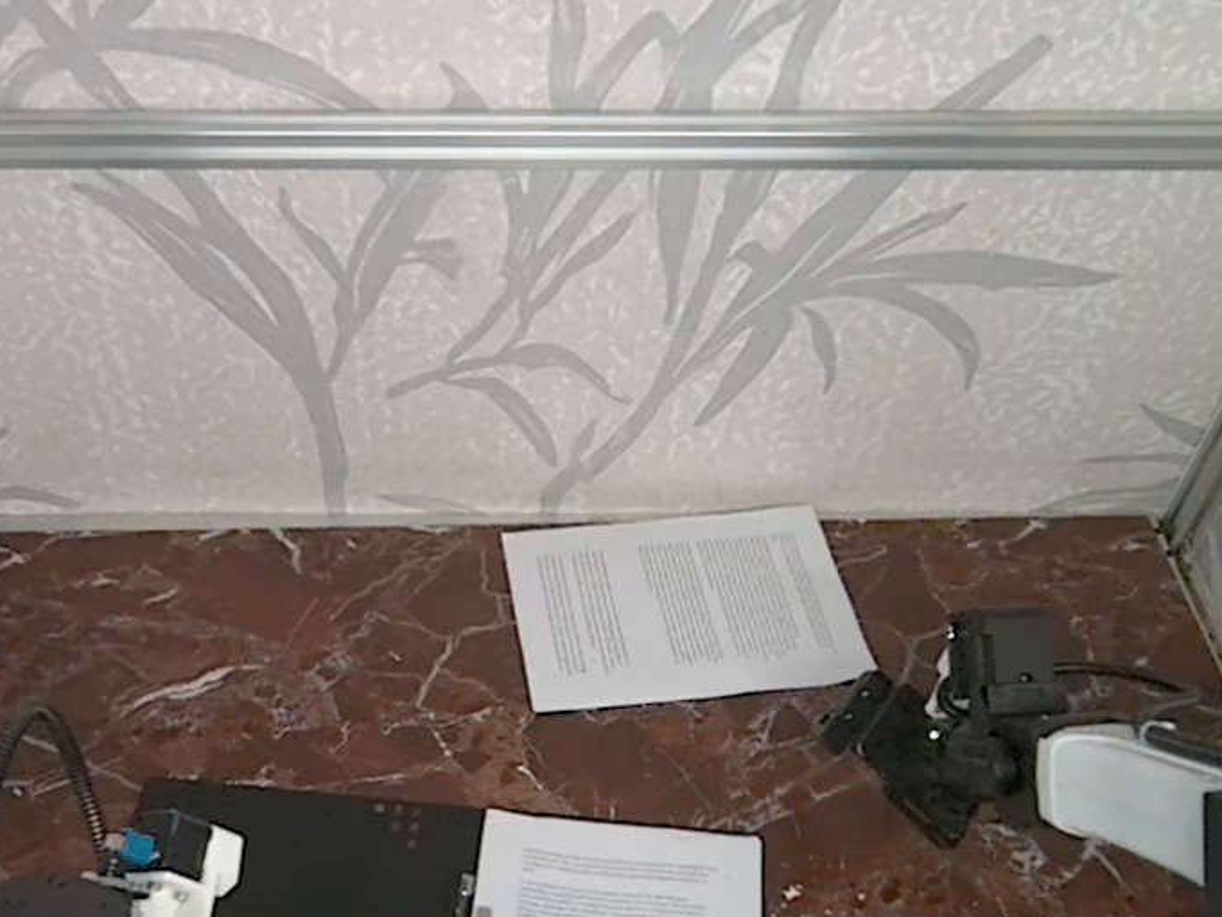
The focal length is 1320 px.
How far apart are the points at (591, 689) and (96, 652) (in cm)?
43.0
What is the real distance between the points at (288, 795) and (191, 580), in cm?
25.2
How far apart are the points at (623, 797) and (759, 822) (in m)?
0.108
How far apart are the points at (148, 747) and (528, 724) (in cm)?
31.3
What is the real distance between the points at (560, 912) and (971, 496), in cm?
61.1
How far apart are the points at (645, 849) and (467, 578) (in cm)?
32.5
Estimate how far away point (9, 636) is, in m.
1.166
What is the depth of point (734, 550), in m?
1.226
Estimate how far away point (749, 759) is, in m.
1.078
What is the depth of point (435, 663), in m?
1.139
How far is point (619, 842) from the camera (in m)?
1.020
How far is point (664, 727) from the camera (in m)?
1.098
